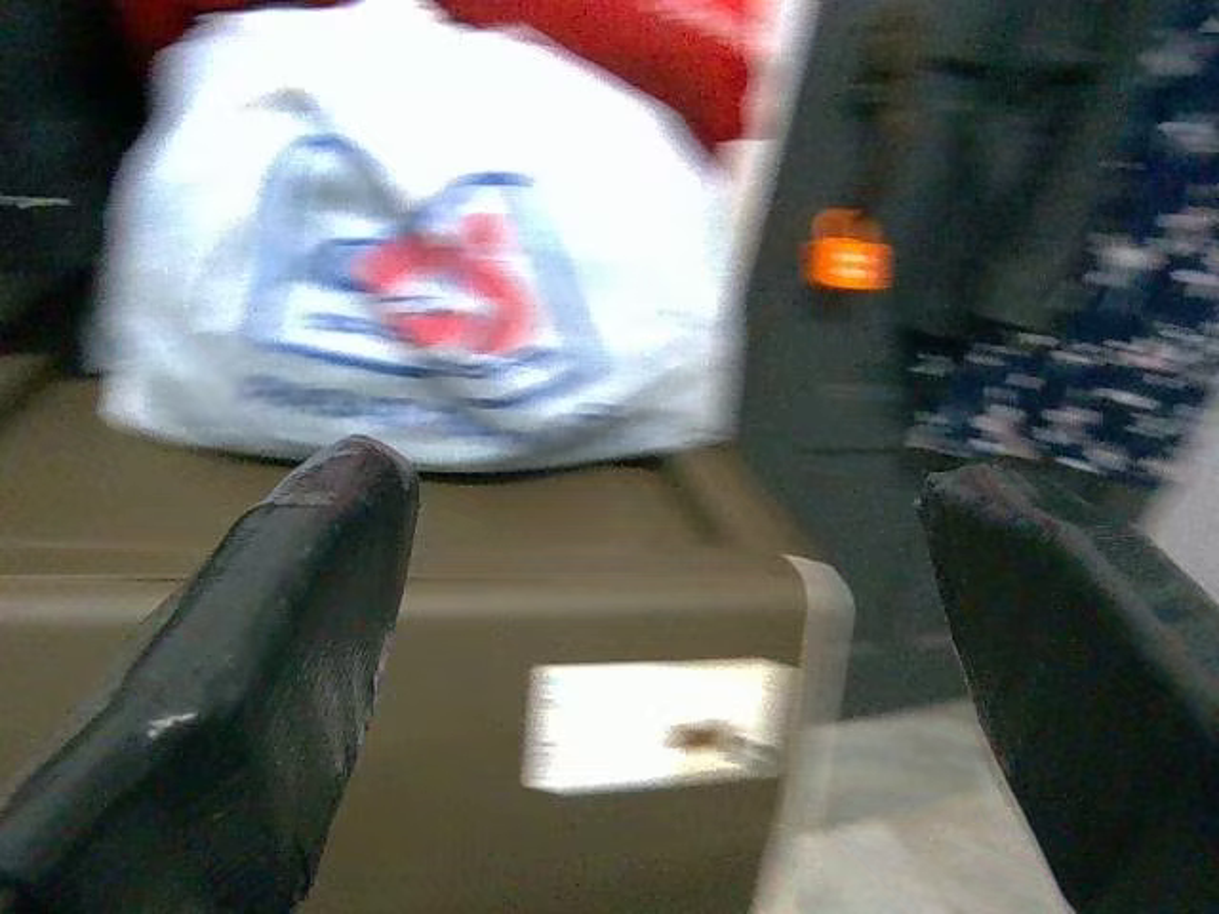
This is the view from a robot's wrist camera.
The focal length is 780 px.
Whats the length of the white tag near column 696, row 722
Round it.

11 cm

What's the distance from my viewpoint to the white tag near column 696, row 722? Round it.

32 cm

